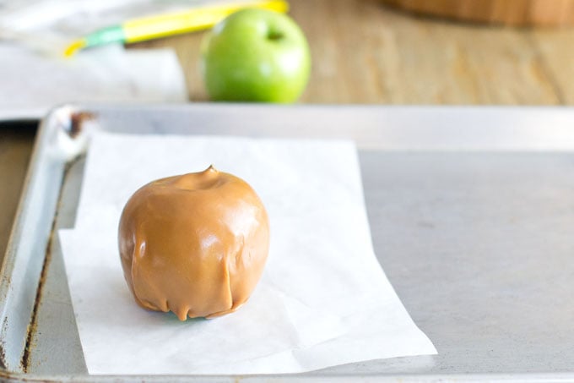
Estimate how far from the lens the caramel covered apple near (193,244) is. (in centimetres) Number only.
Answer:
61.7
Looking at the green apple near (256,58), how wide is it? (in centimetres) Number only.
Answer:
7.5
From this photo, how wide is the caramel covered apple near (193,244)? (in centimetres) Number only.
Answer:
7.8
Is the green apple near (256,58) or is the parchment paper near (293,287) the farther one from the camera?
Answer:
green apple
